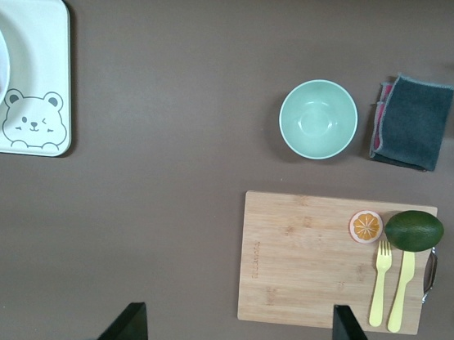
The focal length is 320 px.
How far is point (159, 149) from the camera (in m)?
0.560
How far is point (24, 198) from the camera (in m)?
0.583
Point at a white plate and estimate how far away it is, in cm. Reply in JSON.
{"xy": [35, 106], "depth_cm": 55.7}
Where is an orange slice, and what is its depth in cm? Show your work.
Location: (366, 225)
Edges: (366, 210), (366, 243)
Span in the image = 243 − 210 = 33 px
True span ≈ 5.7 cm
Distance = focal length × true span / span in the image = 320 × 5.7 / 33 = 55.3 cm
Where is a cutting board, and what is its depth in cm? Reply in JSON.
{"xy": [304, 266], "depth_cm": 56.3}
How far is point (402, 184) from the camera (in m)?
0.549
